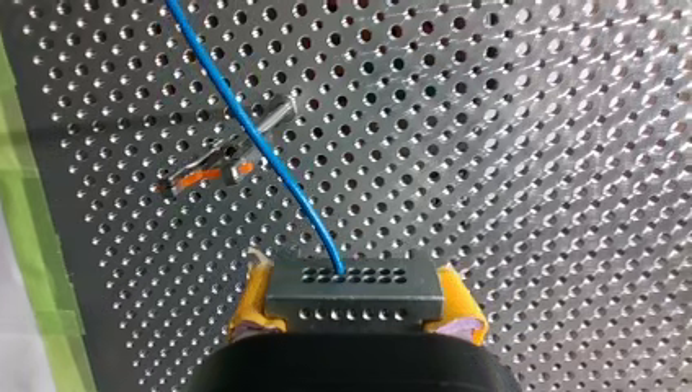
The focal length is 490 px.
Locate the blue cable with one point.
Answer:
[245, 123]

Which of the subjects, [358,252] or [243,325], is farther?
[358,252]

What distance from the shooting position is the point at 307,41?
324 mm

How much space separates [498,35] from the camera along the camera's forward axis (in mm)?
309

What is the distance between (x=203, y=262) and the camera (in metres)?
0.391

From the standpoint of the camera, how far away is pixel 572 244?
352 millimetres

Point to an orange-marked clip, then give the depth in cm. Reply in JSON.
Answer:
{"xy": [214, 172], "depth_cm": 19.1}

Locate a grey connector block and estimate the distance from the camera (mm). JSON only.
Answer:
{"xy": [354, 276], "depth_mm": 109}

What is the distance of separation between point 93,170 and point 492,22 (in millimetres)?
299

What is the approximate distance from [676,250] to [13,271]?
514 millimetres

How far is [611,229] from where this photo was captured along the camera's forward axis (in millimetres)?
345

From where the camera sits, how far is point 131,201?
37.6 centimetres

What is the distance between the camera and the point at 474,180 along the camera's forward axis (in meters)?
0.341

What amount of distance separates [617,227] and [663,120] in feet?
0.254

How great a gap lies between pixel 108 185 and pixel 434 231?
0.809ft

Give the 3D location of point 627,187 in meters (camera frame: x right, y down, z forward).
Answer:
(0.189, -0.015, 0.335)

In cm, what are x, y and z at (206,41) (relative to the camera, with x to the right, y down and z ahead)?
(-9.3, -11.0, 32.3)

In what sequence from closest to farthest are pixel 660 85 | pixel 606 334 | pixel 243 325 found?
pixel 243 325 → pixel 660 85 → pixel 606 334

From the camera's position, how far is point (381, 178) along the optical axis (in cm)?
35.2

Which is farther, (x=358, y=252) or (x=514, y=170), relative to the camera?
(x=358, y=252)
